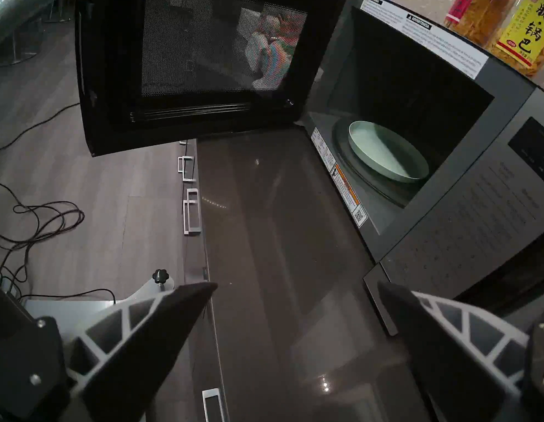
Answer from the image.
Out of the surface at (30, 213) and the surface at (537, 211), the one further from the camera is the surface at (30, 213).
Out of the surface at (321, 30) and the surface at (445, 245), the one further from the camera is the surface at (321, 30).
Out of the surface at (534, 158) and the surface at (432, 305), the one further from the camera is the surface at (534, 158).
